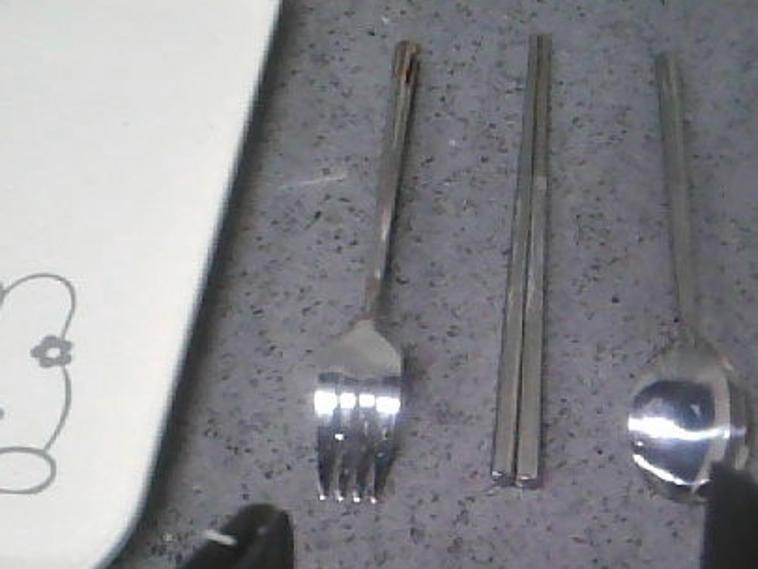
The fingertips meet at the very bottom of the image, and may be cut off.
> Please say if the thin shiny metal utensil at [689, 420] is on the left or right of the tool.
right
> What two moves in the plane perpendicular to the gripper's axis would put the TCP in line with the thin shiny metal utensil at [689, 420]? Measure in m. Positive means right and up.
0.056, -0.054
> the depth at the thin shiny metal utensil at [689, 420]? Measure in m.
0.272
